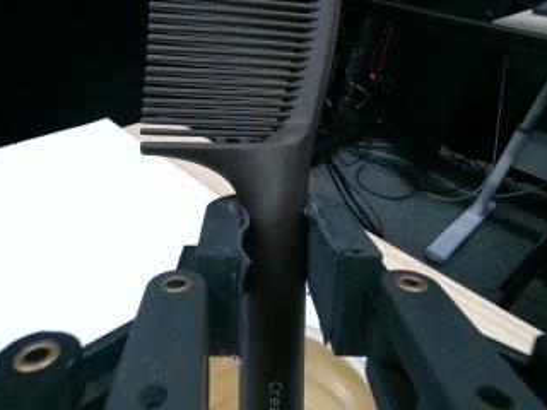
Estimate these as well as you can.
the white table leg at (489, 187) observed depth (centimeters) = 146
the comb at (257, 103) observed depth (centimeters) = 10
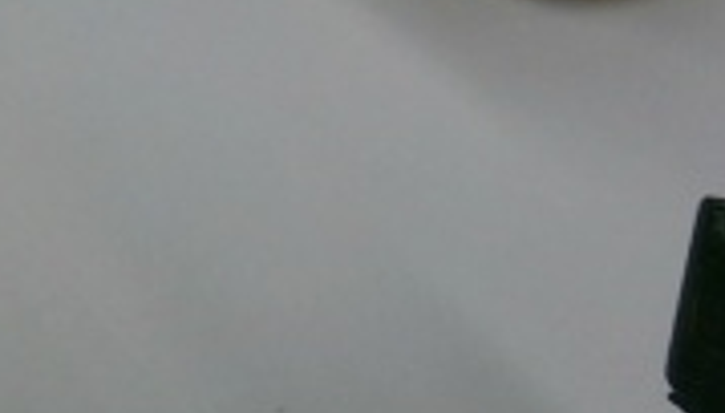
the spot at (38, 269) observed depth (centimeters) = 20
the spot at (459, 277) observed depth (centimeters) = 22
